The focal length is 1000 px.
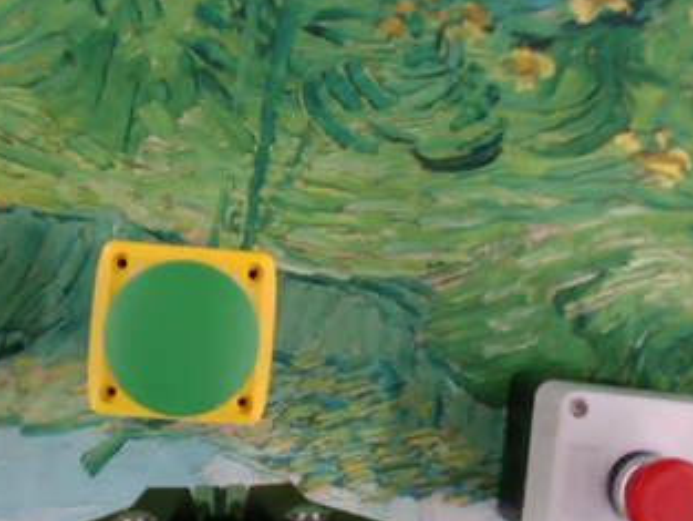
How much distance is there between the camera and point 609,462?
0.423m

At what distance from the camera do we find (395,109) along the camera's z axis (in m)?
0.478

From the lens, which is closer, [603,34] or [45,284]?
[45,284]

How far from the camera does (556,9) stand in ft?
1.602

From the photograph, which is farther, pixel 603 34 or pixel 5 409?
pixel 603 34

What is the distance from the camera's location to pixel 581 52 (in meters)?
0.490

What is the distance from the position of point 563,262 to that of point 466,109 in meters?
0.086

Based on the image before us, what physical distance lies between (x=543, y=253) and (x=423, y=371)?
0.261ft

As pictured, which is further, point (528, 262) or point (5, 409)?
point (528, 262)

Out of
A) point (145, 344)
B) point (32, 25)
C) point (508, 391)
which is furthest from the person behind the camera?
point (508, 391)

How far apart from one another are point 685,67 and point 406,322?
17.9cm

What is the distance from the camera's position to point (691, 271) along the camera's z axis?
1.639ft

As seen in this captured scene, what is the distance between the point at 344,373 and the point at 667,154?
0.608 ft

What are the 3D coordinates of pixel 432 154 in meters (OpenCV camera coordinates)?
(0.041, -0.050, 0.482)

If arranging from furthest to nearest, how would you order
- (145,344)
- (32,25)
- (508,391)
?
(508,391) > (32,25) > (145,344)

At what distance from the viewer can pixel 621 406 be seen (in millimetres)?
424

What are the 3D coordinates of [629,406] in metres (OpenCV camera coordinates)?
(0.114, 0.059, 0.424)

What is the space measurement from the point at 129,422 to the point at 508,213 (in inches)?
8.03

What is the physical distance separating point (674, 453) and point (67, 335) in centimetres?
26.6

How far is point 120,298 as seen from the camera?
14.84 inches

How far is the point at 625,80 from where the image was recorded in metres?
0.494

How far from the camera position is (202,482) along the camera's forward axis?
0.466m

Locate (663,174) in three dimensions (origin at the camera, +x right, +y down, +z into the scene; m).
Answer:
(0.149, -0.041, 0.497)
